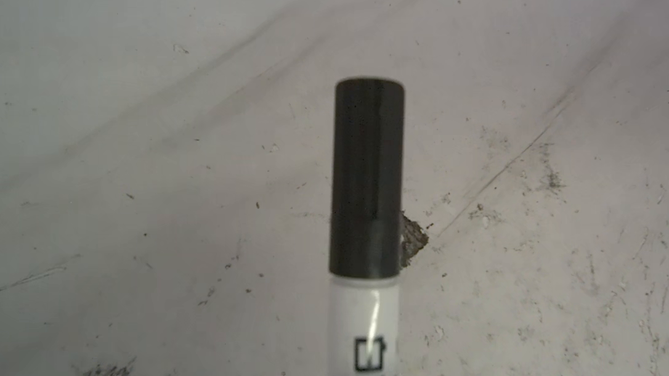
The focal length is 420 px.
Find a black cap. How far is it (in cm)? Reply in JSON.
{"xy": [368, 122], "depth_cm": 7.5}
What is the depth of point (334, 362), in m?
0.074
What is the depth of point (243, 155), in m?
0.183
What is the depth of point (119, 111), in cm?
17.9
